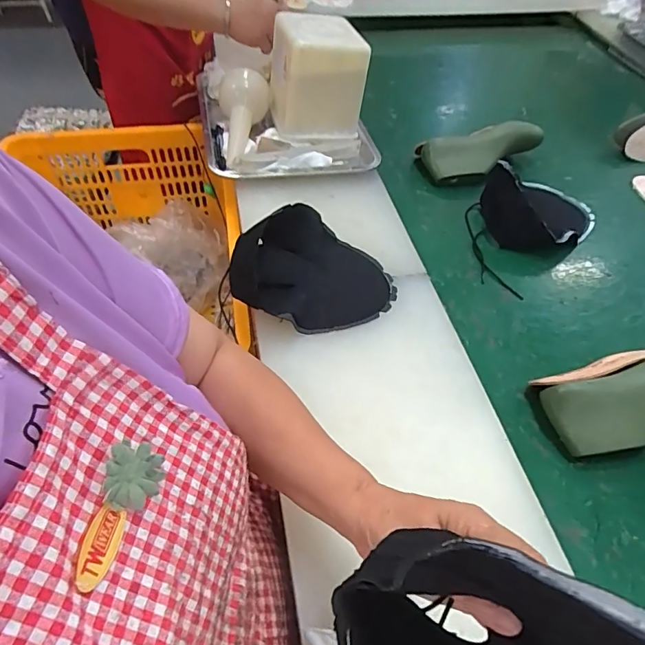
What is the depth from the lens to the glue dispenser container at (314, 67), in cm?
84.4
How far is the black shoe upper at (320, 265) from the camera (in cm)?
61.5
